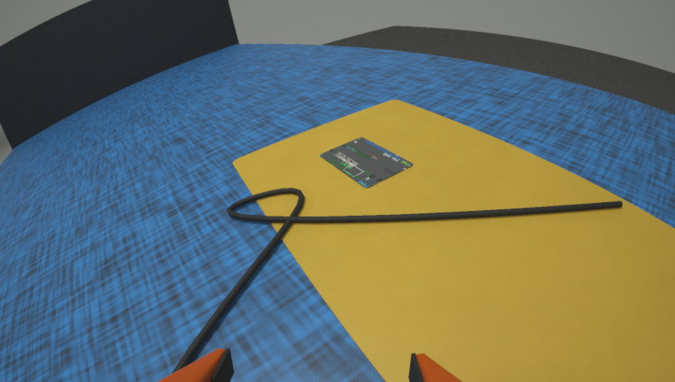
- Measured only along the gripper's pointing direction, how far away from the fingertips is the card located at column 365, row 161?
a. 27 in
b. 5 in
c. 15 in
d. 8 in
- d. 8 in
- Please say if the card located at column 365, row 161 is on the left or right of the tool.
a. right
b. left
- a. right
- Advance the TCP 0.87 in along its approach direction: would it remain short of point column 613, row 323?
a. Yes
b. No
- b. No
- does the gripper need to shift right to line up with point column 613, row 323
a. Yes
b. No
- a. Yes
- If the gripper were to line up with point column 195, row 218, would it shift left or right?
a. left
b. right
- a. left
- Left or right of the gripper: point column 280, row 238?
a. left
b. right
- a. left
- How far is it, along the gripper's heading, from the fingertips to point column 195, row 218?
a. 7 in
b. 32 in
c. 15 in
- a. 7 in
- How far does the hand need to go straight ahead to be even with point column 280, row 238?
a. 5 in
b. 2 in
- a. 5 in
